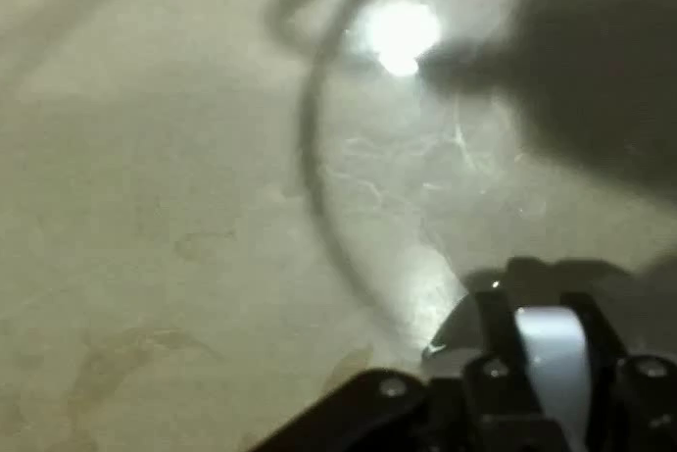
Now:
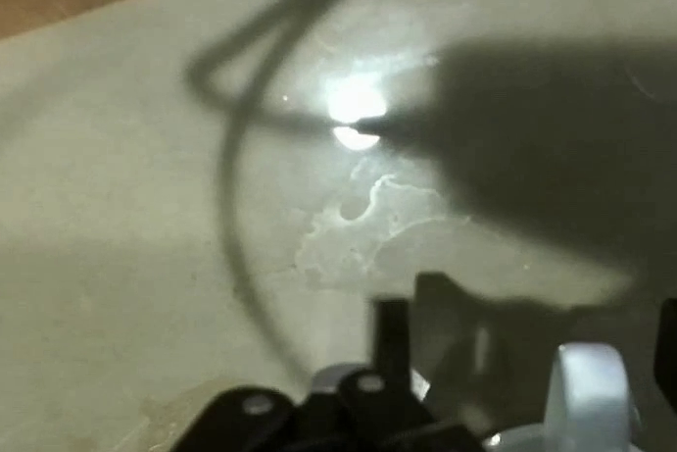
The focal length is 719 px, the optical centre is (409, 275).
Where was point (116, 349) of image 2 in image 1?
[64, 282]
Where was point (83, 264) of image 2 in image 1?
[41, 199]
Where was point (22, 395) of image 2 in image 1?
out of view
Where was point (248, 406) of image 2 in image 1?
on the gripper
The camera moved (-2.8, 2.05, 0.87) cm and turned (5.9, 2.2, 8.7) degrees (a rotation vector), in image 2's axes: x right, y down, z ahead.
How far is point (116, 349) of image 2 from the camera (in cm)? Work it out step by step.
Same point in image 1: (64, 282)
Lens distortion: small
Corrected for the turn = (64, 282) rotated by (-5.9, -2.2, -8.7) degrees = (37, 413)
Parallax in x = 37 − 116 = -79 px
Pixels from centre = 37 − 409 = -372 px
Depth = (focal length × move right − pixels from centre × move ahead) ÷ parallax = (719 × (-2.8) − (-372) × 0.87) ÷ (-79) = (-2013.2 − (-323.64)) ÷ (-79) = -1689.56 ÷ (-79) = 21.4 cm
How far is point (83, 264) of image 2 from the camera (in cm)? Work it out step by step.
Same point in image 1: (41, 199)
Lens distortion: small
Corrected for the turn = (41, 199) rotated by (-5.9, -2.2, -8.7) degrees = (4, 332)
Parallax in x = 4 − 83 = -79 px
Pixels from centre = 4 − 409 = -405 px
Depth = (focal length × move right − pixels from centre × move ahead) ÷ parallax = (719 × (-2.8) − (-405) × 0.87) ÷ (-79) = (-2013.2 − (-352.35)) ÷ (-79) = -1660.85 ÷ (-79) = 21.0 cm
